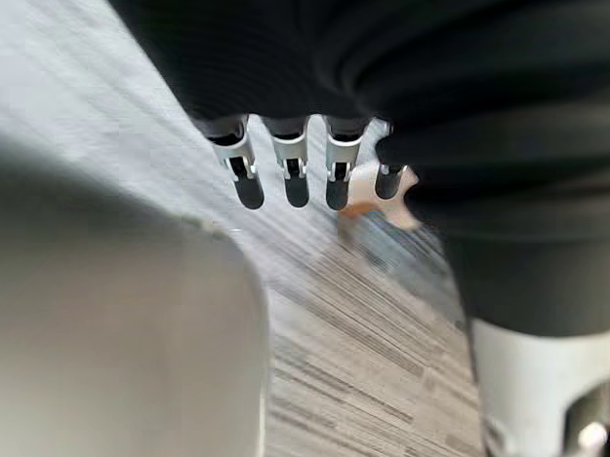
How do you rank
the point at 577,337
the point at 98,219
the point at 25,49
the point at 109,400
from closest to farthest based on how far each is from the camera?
the point at 577,337
the point at 109,400
the point at 98,219
the point at 25,49

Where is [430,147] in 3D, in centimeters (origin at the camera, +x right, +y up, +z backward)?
(2.5, 1.6, -5.9)

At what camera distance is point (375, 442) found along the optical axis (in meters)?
0.663

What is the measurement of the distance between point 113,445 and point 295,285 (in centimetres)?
50.8

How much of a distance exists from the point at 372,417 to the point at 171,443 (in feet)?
2.183

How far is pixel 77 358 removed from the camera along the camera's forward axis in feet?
0.375

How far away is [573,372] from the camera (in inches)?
2.39

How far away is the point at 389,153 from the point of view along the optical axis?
68 millimetres

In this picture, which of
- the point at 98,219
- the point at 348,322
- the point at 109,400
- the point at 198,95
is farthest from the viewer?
the point at 348,322

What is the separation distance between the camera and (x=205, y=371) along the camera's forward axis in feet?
0.497

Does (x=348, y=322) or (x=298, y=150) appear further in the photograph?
(x=348, y=322)

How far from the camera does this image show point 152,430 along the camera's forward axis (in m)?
0.129

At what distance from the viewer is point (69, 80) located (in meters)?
0.494

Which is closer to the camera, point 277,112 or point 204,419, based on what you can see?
point 277,112

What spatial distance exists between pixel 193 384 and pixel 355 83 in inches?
5.92

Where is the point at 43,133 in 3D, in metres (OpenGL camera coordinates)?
(-0.404, 0.147, -0.472)

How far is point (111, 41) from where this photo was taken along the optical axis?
52.7 centimetres

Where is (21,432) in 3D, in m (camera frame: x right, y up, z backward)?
(-0.096, -0.069, -0.099)

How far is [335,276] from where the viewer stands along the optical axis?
2.172 feet

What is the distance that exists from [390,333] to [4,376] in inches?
28.25

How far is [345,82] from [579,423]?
93 millimetres

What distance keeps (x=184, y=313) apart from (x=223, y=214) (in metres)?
0.439

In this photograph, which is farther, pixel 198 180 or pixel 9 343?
pixel 198 180
